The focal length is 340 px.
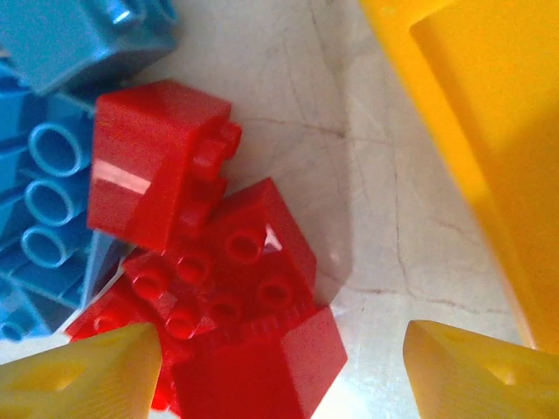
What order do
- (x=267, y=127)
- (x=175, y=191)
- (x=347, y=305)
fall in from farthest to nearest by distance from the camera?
(x=347, y=305) → (x=267, y=127) → (x=175, y=191)

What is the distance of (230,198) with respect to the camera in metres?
0.10

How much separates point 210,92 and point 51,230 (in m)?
0.06

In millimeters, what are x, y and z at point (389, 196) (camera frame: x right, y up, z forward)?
(33, 4, 98)

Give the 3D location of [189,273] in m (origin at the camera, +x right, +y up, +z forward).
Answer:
(-0.024, -0.017, 0.094)

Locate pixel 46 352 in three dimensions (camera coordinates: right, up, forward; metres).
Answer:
(-0.049, -0.030, 0.072)

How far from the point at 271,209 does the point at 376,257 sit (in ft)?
0.13

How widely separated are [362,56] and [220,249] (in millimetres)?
61

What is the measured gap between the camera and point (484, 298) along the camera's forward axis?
0.11 metres

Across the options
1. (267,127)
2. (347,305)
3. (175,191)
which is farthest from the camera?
(347,305)

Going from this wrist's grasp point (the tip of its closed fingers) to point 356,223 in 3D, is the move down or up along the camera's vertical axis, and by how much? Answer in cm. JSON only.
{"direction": "up", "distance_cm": 3.1}

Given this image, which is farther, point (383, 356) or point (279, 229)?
point (383, 356)

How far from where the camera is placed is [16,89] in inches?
3.09

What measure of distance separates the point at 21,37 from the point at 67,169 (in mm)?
32

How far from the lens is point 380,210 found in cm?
10.0

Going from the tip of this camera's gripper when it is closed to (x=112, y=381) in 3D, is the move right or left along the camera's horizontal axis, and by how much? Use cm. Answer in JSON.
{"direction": "left", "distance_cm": 3.4}

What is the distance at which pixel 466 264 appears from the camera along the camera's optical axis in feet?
0.34

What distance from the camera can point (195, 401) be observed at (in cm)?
8.6

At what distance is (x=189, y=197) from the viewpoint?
80 millimetres

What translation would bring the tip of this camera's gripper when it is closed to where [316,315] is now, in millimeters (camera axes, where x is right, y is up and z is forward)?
(11, 4, 9)

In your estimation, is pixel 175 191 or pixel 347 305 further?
pixel 347 305

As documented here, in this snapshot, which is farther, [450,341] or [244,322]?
[244,322]

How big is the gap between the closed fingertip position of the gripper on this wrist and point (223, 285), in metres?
0.02

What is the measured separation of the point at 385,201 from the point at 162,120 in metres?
0.06

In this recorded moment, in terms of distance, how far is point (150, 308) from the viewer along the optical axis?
111mm

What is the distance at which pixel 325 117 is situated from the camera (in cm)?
9.1

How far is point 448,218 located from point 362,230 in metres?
0.02
